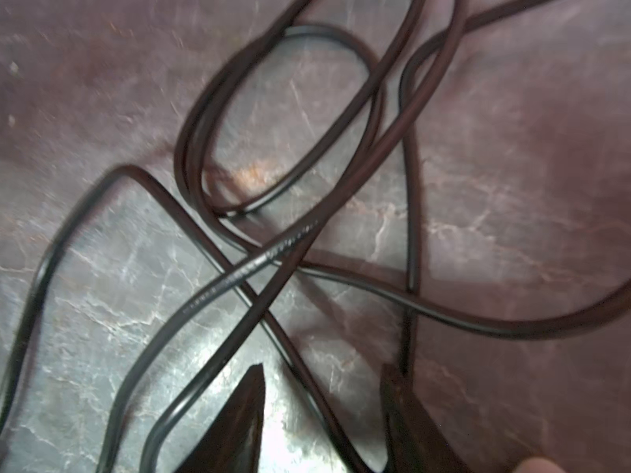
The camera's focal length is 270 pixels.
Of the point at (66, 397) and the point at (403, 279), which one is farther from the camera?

The point at (66, 397), I'd say.

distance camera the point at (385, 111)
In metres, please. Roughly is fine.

The point at (385, 111) sits about 0.11 m away.

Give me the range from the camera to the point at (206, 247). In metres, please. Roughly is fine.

Roughly 0.12 m from the viewpoint.

